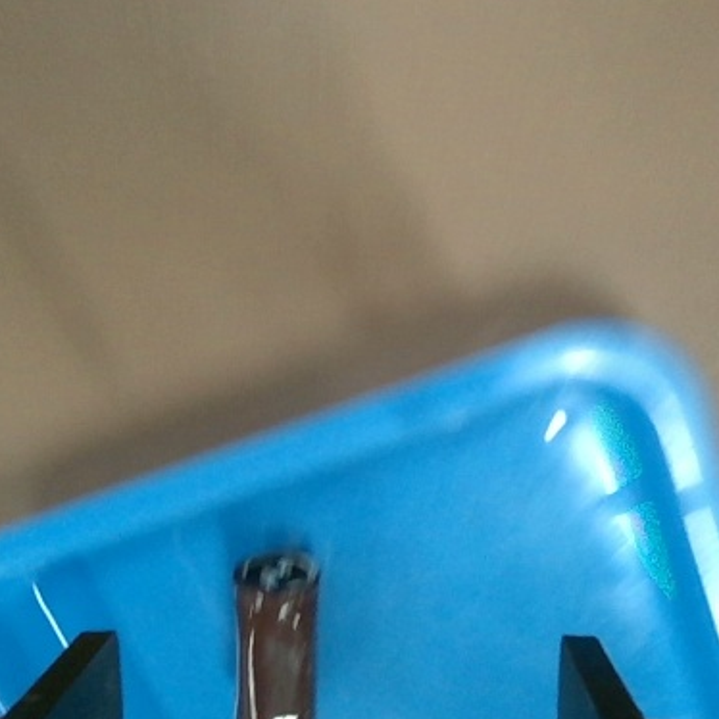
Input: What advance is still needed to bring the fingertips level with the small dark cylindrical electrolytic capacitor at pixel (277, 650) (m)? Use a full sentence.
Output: The axial distance from the jaws to the small dark cylindrical electrolytic capacitor at pixel (277, 650) is 0.071 metres.
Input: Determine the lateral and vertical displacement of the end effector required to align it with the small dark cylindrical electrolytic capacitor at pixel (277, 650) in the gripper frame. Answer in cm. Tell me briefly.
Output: Shift 2.5 centimetres to the left and 2.6 centimetres down.
